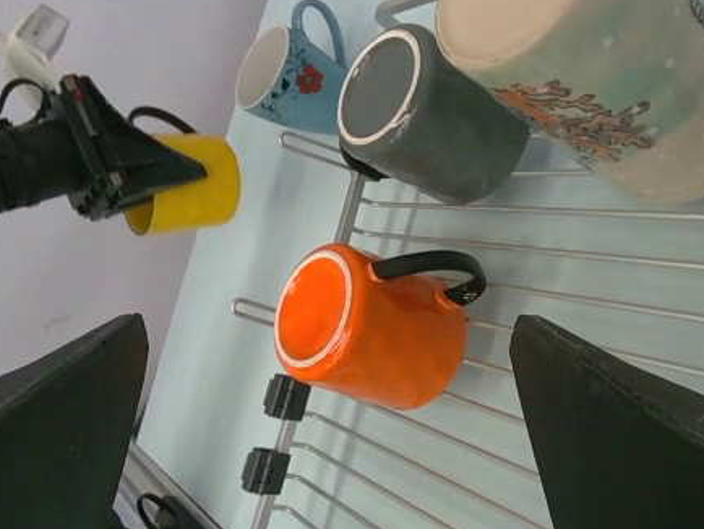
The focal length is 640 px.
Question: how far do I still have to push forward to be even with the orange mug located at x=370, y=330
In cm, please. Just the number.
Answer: 10.0

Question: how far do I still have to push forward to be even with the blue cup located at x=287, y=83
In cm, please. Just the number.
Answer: 37.3

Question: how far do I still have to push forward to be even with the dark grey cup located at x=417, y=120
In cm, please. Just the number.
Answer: 19.1

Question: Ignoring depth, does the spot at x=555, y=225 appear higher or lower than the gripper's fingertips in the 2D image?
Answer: higher

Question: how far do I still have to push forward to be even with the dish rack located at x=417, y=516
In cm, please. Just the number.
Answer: 5.0

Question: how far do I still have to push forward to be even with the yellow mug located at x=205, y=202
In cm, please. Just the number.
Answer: 29.5

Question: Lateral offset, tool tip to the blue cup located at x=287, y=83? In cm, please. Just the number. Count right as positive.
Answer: -3.7

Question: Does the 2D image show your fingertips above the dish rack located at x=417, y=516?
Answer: yes

